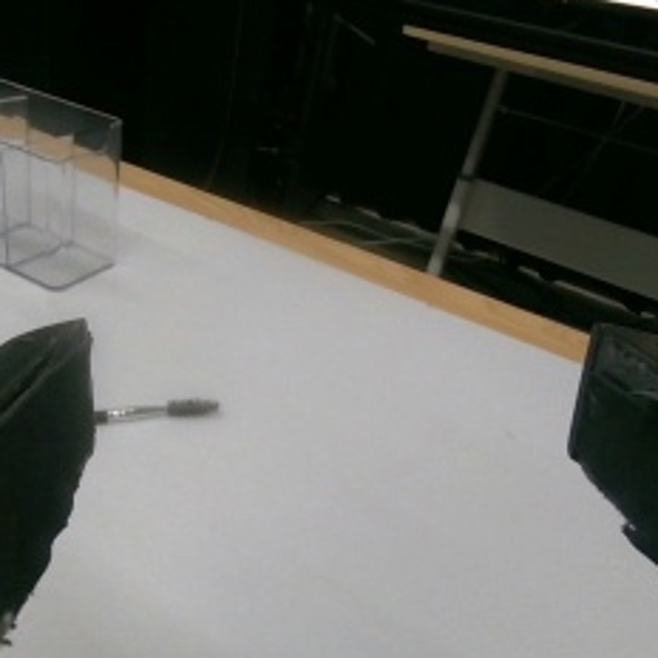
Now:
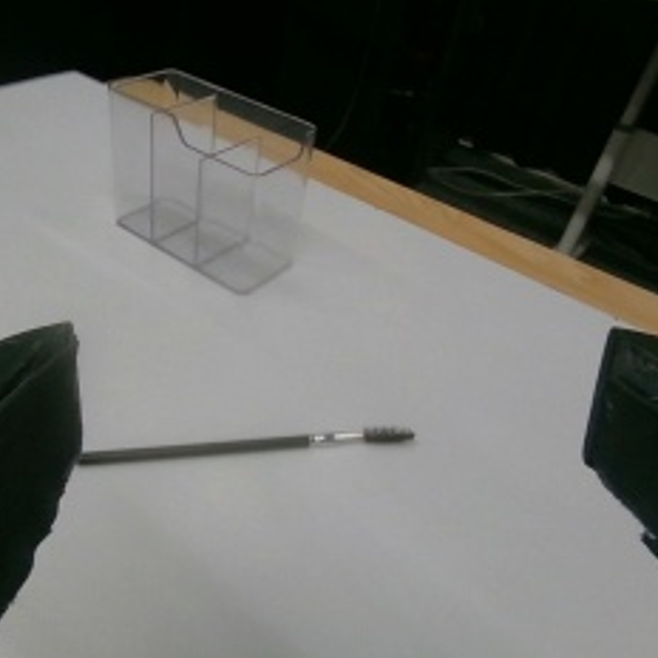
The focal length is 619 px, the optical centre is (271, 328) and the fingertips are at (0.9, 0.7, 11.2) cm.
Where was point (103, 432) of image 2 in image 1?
out of view
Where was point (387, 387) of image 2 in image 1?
[199, 367]
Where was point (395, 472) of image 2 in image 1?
[199, 444]
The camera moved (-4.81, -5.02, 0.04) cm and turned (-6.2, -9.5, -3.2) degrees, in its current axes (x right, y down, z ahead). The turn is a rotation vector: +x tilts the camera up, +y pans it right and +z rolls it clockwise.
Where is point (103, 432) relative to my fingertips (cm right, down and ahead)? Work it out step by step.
Same point in image 1: out of view, so can't triangulate
Depth by eye ≈ 30.7 cm
Right of the camera = (x − centre x) × depth / focal length = (103 − 271) × 30.7 / 619 = -8.3 cm
Down from the camera = (y − centre y) × depth / focal length = (432 − 328) × 30.7 / 619 = 5.2 cm
From the fingertips = (right, down, depth) − fingertips = (-8.3, 5.2, 30.7) − (0.9, 0.7, 11.2) = (-9.2, 4.5, 19.5) cm
Between the fingers? no
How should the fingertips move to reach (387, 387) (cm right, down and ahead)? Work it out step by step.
Same point in image 1: (199, 367)
Lens distortion: small
Corrected for the turn = (199, 367) rotated by (6.2, 9.5, 3.2) degrees = (302, 299)
Disparity in y = 299 − 387 = -88 px
Pixels from centre = 299 − 328 = -29 px
Depth = (focal length × move down − pixels from centre × move ahead) / disparity = (619 × (-5.02) − (-29) × 0.04) / (-88) = (-3107.38 − (-1.16)) / (-88) = -3106.22 / (-88) = 35.3 cm
Right of the camera = (x − centre x) × depth / focal length = (387 − 271) × 35.3 / 619 = 6.6 cm
Down from the camera = (y − centre y) × depth / focal length = (387 − 328) × 35.3 / 619 = 3.4 cm
From the fingertips = (right, down, depth) − fingertips = (6.6, 3.4, 35.3) − (0.9, 0.7, 11.2) = (5.7, 2.7, 24.1) cm
Between the fingers? no
